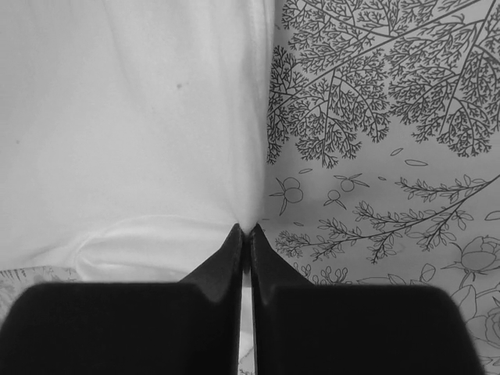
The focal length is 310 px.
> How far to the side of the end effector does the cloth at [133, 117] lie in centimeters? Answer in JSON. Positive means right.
{"right_cm": -7.7}
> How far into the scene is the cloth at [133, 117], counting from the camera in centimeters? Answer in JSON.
{"estimate_cm": 20.4}
